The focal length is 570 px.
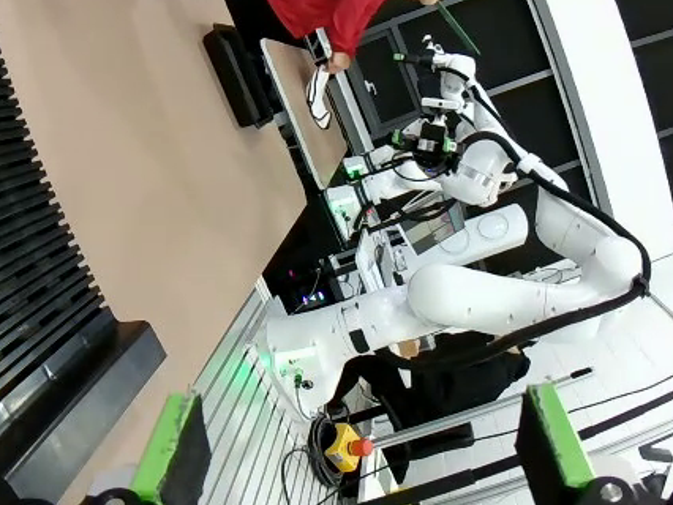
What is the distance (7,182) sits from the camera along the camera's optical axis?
0.307 meters

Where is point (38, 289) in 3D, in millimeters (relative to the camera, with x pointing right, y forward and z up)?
(-175, 306, -22)

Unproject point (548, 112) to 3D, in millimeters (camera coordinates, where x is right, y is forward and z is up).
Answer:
(1924, 4853, 1271)

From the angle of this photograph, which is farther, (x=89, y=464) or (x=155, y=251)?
(x=155, y=251)

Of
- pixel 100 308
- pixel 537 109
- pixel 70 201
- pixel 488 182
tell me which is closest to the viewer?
pixel 100 308

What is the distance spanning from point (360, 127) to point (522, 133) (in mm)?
1552

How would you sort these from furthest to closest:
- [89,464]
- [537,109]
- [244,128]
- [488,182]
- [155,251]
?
1. [537,109]
2. [488,182]
3. [244,128]
4. [155,251]
5. [89,464]

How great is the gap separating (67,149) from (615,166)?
511.5cm

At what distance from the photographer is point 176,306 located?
0.513 m

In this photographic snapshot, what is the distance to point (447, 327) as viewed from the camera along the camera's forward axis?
3.328 ft

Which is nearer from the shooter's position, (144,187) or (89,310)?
(89,310)

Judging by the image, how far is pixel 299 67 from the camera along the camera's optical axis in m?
2.484

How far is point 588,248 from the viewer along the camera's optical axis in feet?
3.332

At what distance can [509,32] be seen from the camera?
15.294 feet

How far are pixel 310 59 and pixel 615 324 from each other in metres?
3.235

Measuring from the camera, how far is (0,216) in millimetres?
292

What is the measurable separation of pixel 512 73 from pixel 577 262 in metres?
4.216

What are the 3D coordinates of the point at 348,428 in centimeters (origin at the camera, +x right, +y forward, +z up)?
(2.2, 114.5, -36.4)

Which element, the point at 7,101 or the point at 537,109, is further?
the point at 537,109

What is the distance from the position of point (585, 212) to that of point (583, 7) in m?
4.126

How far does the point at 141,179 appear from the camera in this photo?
0.531 meters

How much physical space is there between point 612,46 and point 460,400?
140.41 inches

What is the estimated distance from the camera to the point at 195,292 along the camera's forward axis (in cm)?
56.2
